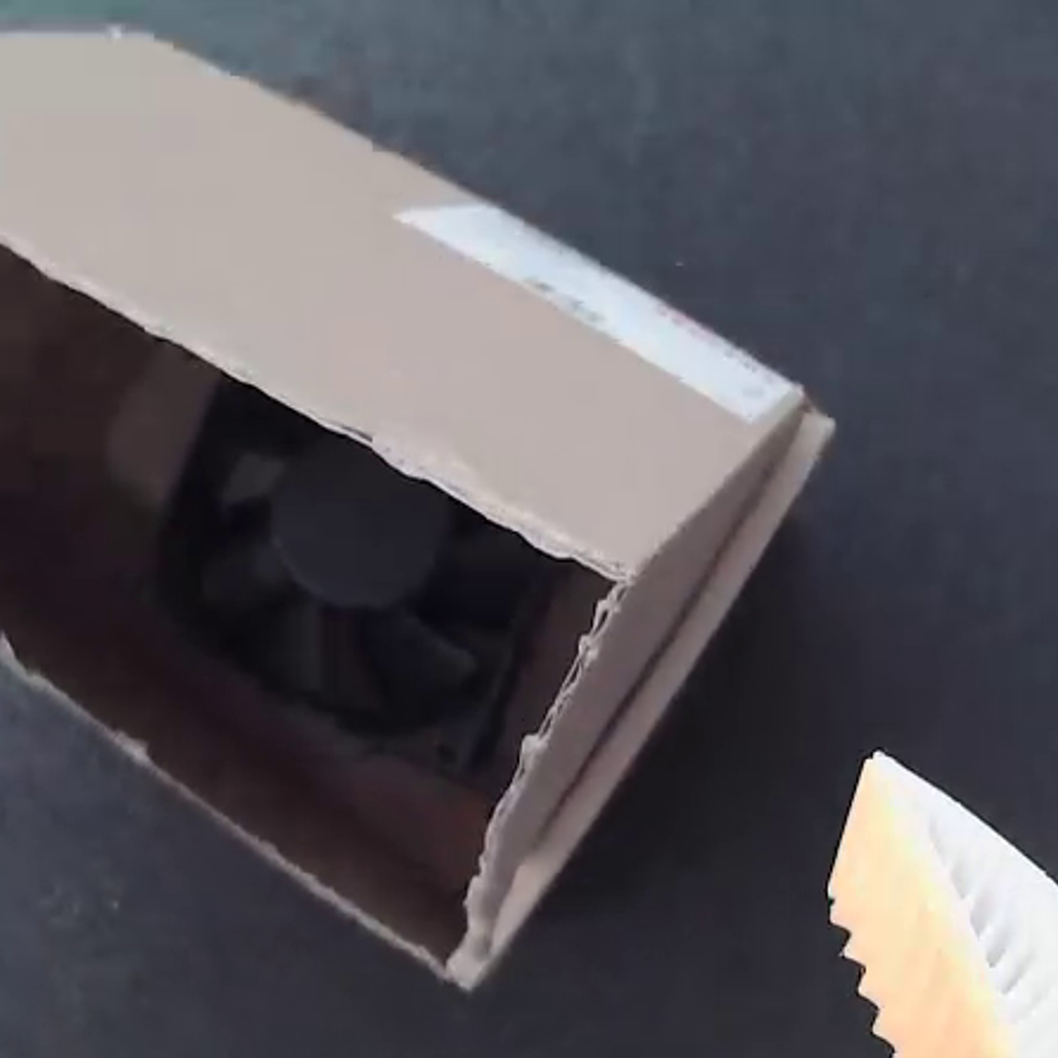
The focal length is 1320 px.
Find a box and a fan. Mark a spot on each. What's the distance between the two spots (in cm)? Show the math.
Box: at (110, 342), depth ≈ 33.0 cm
Fan: at (373, 603), depth ≈ 30.4 cm
Gap in the image plane ≈ 9.6 cm
Depth gap = 33.0 - 30.4 = 2.6 cm
Distance = √(gap in the image plane² + depth gap²) = √(9.6² + 2.6²) = 9.9 cm
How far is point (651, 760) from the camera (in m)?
0.318
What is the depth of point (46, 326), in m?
0.301
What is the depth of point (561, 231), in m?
0.335
